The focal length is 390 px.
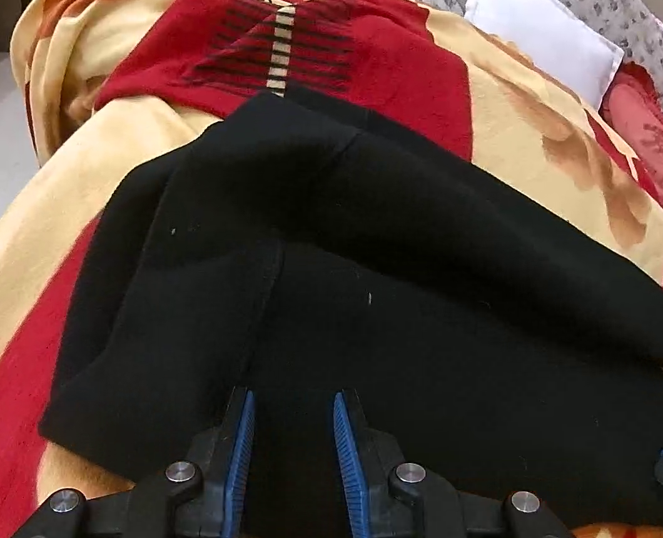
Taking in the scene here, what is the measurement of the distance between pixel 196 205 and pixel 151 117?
10.1 cm

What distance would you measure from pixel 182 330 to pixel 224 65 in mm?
186

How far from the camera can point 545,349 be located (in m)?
0.163

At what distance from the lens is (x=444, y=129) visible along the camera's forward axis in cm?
23.5

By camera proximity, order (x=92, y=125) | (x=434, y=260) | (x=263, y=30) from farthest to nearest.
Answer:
(x=263, y=30), (x=92, y=125), (x=434, y=260)

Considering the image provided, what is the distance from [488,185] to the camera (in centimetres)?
19.0

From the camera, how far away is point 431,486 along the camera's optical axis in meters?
0.071

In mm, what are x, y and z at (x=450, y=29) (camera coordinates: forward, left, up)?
(315, -121, 238)

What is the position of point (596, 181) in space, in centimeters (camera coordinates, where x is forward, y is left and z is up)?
(24.7, -21.0, 7.4)

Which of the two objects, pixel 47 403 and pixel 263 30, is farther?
pixel 263 30

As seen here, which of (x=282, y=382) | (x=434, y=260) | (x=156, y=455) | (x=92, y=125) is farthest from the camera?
(x=92, y=125)

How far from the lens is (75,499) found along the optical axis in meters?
0.057

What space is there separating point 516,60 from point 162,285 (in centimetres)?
43.9

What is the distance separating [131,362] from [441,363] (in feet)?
0.364

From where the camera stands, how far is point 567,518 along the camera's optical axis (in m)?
0.121

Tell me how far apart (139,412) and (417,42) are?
0.270 m

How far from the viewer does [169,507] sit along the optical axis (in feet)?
0.195

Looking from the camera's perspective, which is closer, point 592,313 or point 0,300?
point 0,300

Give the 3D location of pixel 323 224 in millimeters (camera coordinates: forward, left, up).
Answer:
(147, 3, 17)

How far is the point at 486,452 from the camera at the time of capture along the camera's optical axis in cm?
12.7

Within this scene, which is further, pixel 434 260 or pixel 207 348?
pixel 434 260

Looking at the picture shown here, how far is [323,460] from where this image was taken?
110 millimetres

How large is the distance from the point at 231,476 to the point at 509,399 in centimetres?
11.9
